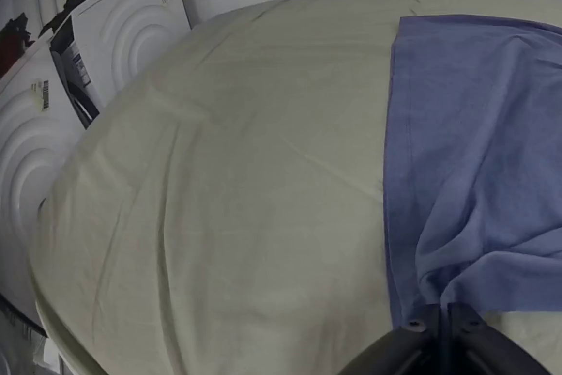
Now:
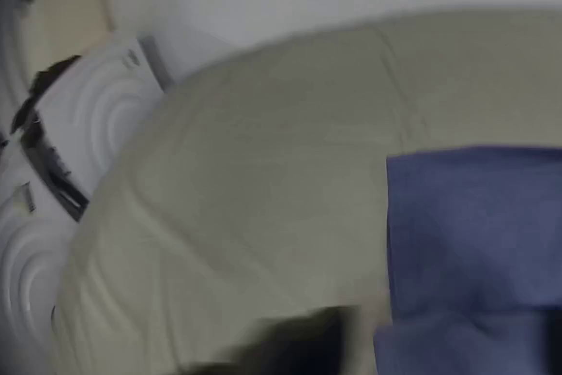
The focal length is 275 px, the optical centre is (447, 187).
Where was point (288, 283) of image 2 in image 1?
[311, 120]
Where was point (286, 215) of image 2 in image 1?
[321, 87]
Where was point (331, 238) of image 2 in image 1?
[355, 98]
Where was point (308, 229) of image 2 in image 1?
[337, 94]
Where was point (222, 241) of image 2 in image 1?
[261, 101]
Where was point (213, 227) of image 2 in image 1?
[254, 95]
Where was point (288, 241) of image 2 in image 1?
[319, 99]
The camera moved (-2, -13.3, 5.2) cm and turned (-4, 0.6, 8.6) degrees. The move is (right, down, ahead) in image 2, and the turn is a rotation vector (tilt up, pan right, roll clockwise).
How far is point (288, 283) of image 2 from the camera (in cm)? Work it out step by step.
In image 1: (311, 120)
Lens distortion: too large to triangulate
Depth by eye ≈ 18.0 cm
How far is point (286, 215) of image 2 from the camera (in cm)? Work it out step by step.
In image 1: (321, 87)
Lens distortion: too large to triangulate
Depth by eye ≈ 21.5 cm
